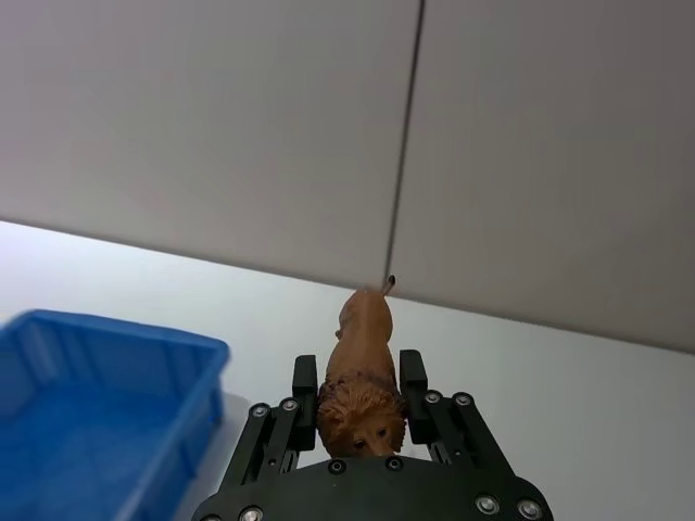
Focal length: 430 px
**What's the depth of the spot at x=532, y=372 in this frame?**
43.5 centimeters

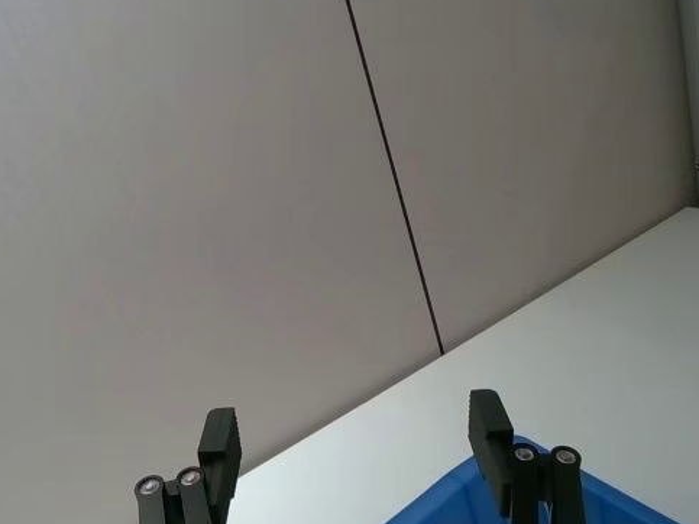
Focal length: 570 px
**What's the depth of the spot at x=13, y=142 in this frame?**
40.0 centimeters

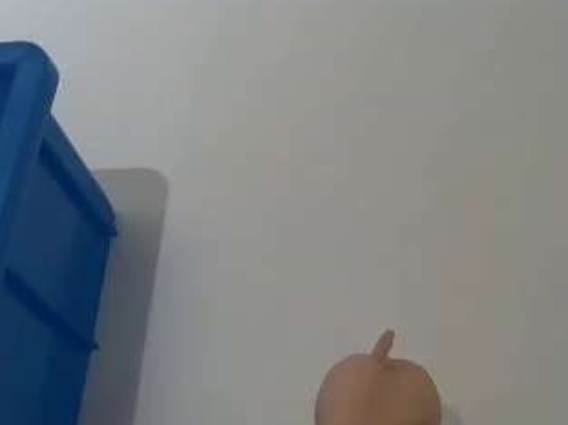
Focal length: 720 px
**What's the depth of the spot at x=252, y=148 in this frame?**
29.1 centimeters

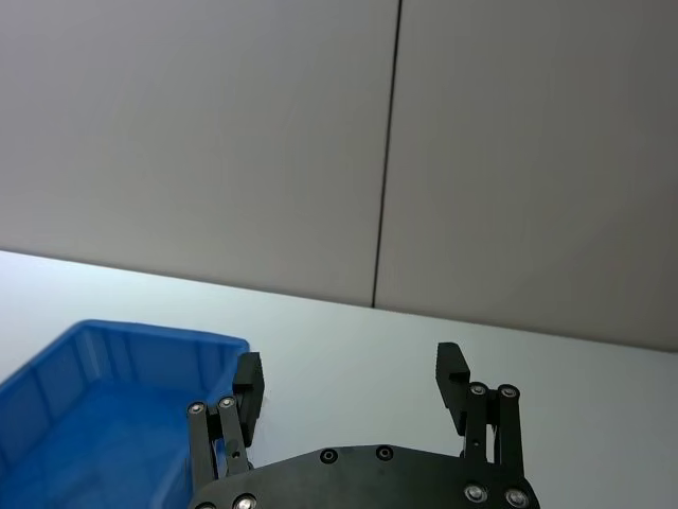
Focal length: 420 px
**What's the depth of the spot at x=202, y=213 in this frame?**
60.9 centimeters

